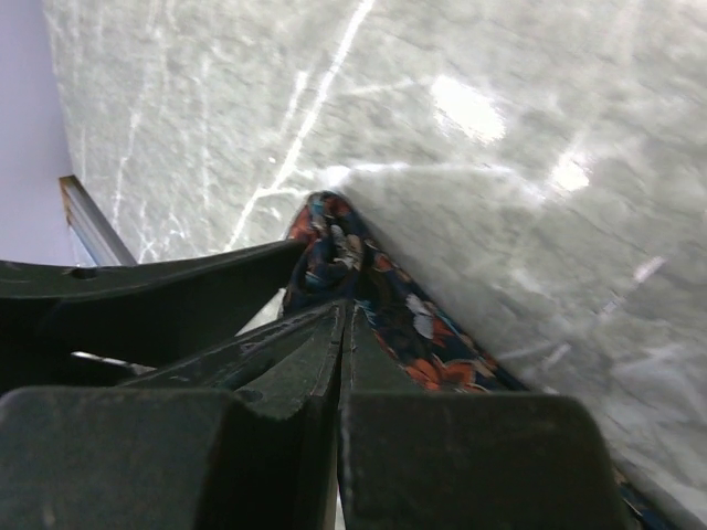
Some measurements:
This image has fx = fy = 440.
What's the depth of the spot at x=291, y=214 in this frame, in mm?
225 mm
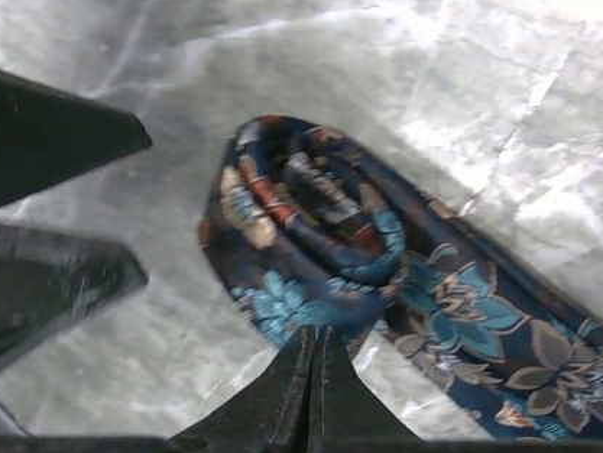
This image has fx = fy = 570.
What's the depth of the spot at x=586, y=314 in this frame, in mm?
157 mm
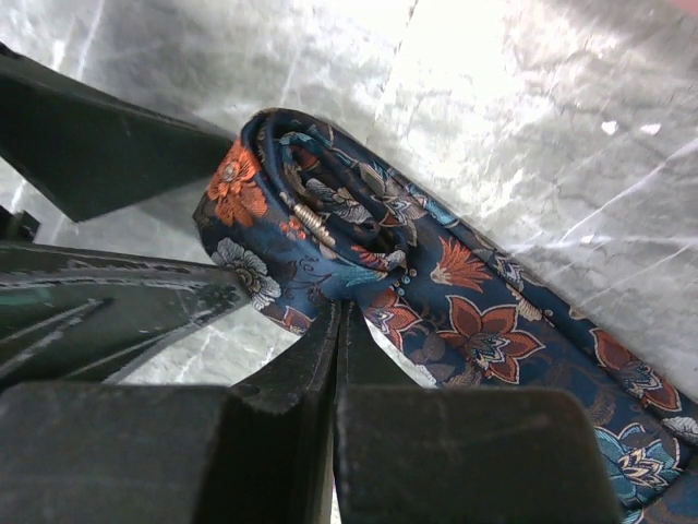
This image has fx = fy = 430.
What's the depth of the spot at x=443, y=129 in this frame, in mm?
147 mm
